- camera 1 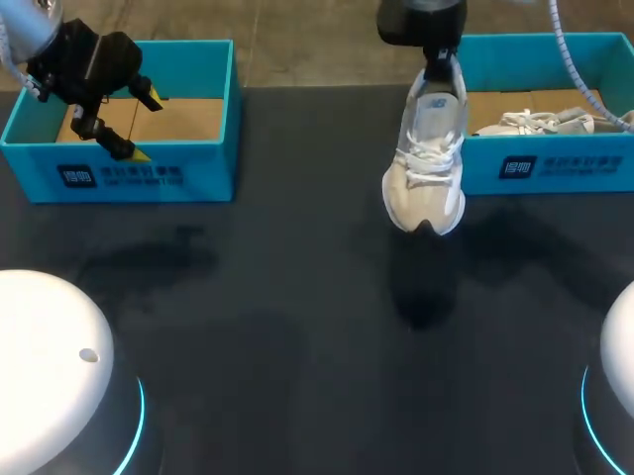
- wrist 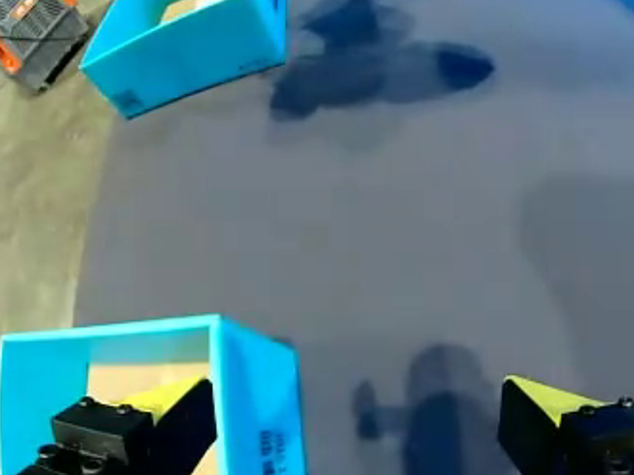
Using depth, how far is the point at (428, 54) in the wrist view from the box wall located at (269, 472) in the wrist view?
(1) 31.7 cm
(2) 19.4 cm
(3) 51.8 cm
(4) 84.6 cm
(3) 51.8 cm
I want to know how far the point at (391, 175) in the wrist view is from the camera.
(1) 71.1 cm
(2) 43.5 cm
(2) 43.5 cm
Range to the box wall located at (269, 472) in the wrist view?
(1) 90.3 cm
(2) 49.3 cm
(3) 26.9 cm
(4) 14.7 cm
(3) 26.9 cm
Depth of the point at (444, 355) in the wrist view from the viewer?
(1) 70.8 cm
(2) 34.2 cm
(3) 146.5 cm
(2) 34.2 cm
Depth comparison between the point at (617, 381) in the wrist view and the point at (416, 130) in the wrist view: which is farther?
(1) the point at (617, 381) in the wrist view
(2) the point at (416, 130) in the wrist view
(2) the point at (416, 130) in the wrist view
